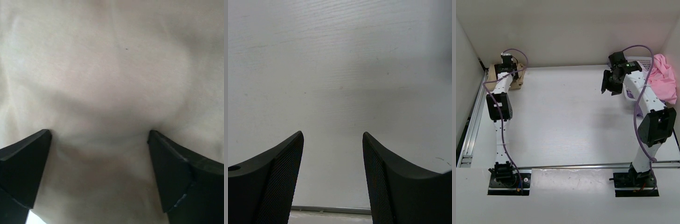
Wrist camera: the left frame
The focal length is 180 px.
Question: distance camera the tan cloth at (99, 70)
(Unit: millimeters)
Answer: Roughly 138 millimeters from the viewpoint.

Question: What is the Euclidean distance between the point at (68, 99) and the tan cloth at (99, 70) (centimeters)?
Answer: Best guess: 3.4 centimeters.

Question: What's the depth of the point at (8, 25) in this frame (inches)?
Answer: Somewhere near 6.1 inches.

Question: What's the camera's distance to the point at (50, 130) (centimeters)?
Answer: It's 14.9 centimeters away.

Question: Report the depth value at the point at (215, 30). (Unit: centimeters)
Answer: Maybe 12.4 centimeters.

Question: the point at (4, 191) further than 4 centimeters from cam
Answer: yes

